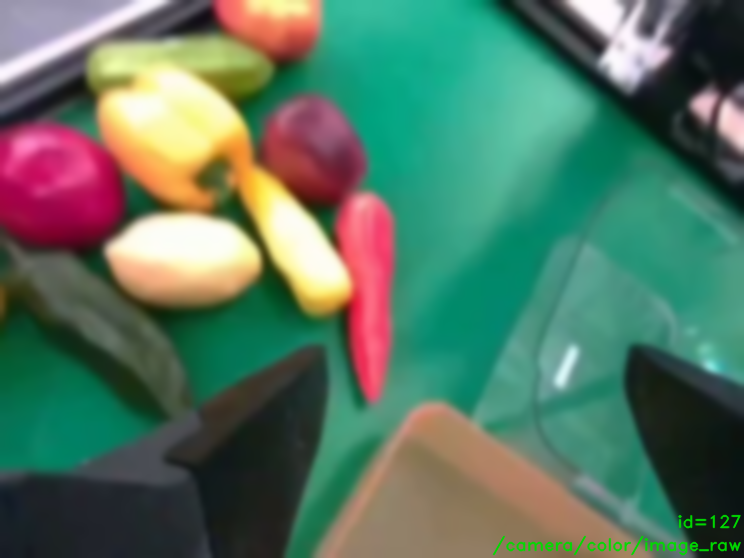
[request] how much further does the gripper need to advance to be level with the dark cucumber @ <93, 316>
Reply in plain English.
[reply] Approximately 6.0 inches.
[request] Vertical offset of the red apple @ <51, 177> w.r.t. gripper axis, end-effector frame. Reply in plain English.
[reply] It's 0.7 inches up.
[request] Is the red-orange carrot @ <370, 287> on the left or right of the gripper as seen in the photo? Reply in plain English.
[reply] My answer: left.
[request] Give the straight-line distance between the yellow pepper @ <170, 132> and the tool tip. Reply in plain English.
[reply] 10.6 inches from the fingertips.
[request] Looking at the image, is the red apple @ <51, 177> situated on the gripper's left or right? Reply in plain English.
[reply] Left, I think.
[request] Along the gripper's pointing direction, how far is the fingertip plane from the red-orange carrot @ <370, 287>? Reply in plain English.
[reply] About 8.9 inches along the axis.
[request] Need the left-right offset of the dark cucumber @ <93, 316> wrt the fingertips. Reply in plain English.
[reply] It comes to 7.8 inches to the left.
